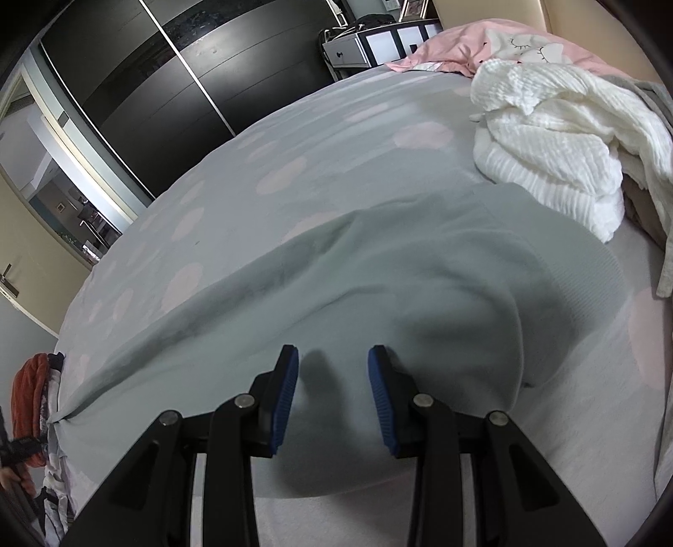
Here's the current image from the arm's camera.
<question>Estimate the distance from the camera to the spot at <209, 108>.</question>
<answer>approx. 1094 millimeters</answer>
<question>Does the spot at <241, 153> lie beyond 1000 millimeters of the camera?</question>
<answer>no</answer>
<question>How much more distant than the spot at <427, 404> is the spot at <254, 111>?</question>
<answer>approx. 1125 millimeters</answer>
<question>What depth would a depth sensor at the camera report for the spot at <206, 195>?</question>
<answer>approx. 394 millimeters</answer>
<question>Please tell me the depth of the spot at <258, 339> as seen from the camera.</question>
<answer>approx. 165 millimeters</answer>
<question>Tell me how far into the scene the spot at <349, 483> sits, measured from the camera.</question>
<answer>approx. 94 millimeters</answer>
